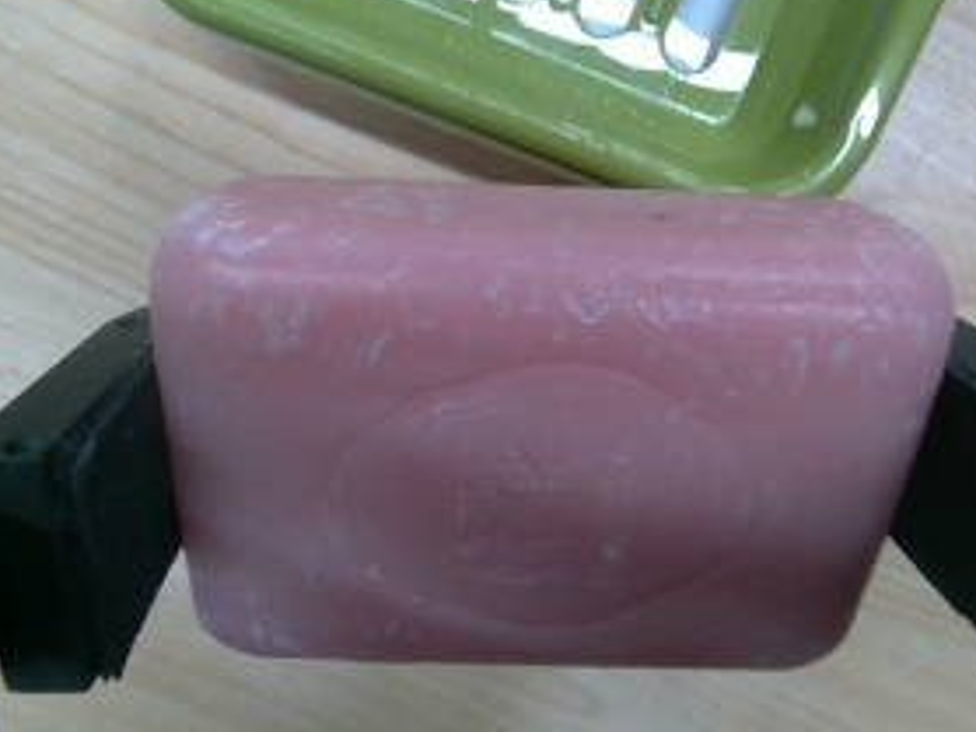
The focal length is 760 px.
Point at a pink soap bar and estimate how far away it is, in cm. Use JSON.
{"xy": [547, 408], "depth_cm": 6.8}
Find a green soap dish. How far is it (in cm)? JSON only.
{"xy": [669, 36], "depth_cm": 13.9}
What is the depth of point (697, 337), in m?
0.07
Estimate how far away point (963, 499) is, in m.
0.07
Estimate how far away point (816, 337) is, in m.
0.07
